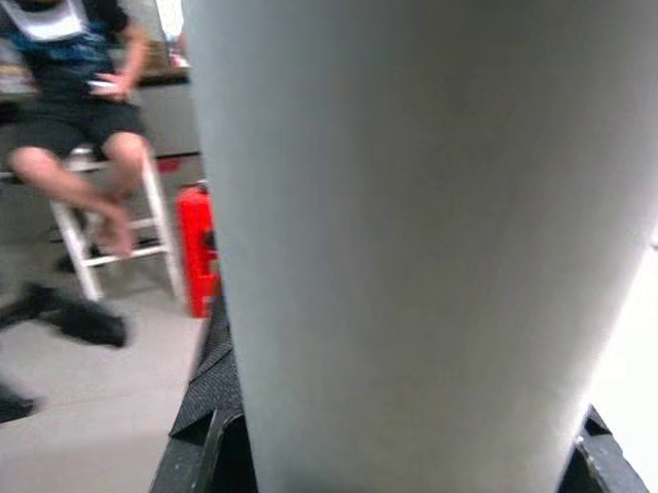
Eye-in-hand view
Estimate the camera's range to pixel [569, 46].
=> 1.5 inches
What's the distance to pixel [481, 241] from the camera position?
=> 1.7 inches
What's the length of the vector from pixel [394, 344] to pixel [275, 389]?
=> 0.8 inches
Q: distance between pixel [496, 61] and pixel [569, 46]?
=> 0.3 inches
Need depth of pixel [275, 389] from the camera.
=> 2.3 inches
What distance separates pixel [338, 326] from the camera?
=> 1.9 inches
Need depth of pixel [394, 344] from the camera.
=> 1.9 inches
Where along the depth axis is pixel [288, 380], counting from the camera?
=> 2.2 inches
